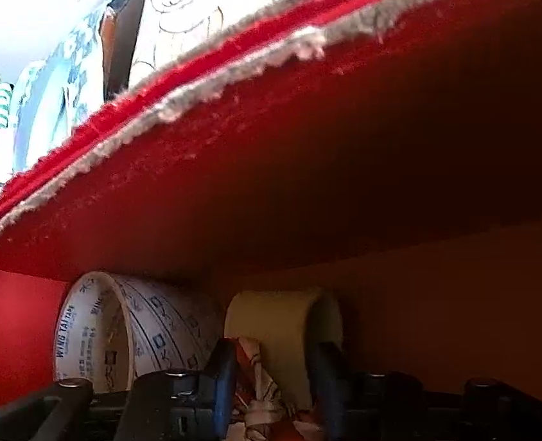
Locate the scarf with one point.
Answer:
[268, 413]

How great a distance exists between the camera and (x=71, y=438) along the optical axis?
73mm

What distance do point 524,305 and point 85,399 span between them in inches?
5.60

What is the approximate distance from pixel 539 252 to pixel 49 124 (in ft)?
1.653

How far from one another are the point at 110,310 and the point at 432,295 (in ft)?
0.448

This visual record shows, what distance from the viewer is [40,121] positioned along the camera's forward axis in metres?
0.493

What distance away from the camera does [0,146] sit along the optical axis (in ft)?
1.660

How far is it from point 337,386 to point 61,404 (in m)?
0.058

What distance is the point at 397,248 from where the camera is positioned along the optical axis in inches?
7.27

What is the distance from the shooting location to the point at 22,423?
0.075 m

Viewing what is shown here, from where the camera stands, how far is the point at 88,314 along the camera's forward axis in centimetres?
20.4

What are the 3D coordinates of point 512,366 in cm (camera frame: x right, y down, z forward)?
(8.6, 5.1, 15.0)

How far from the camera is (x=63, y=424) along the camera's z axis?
7.2 centimetres

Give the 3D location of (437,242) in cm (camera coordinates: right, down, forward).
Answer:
(6.4, 0.8, 17.7)

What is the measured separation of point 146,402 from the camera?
83 millimetres

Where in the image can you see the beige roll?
(268, 330)
